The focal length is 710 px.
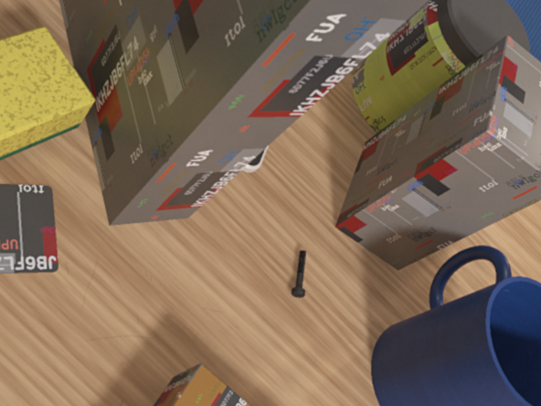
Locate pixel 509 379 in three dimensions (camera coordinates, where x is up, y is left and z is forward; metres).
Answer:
(-0.121, -0.163, 0.490)

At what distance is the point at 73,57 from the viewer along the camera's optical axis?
0.47 meters

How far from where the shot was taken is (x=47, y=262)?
0.41m

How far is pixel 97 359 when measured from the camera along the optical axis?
15.71 inches

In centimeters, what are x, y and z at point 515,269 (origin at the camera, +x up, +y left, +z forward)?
(-5.7, -21.0, 61.2)

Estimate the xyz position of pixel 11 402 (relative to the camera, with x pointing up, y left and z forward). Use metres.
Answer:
(-0.103, 0.134, 0.368)

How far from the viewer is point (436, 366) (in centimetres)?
43.9

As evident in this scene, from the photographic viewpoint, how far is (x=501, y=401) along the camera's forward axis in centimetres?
40.9

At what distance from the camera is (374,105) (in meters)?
0.57

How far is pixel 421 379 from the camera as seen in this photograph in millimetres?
449

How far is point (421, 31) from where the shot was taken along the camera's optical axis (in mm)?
522

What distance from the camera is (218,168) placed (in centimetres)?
39.5
